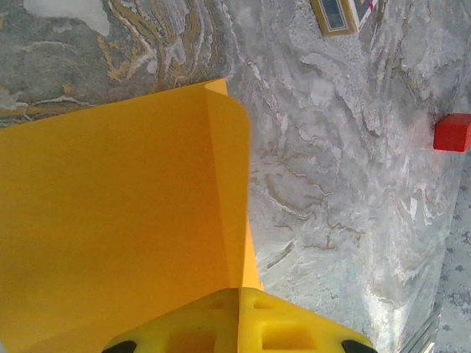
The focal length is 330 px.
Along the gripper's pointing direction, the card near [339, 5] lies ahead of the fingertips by 10.6 cm.
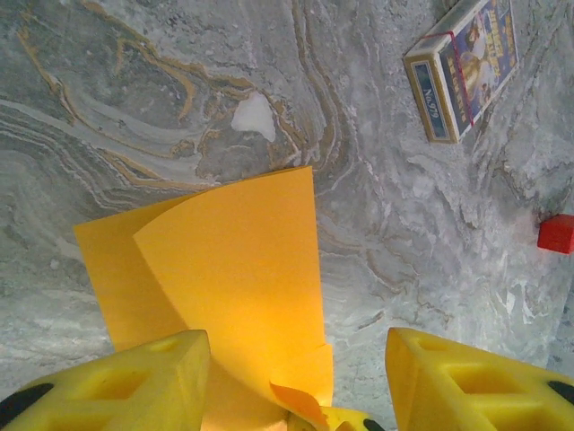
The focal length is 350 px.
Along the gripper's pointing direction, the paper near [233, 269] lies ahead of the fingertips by 5.7 cm.
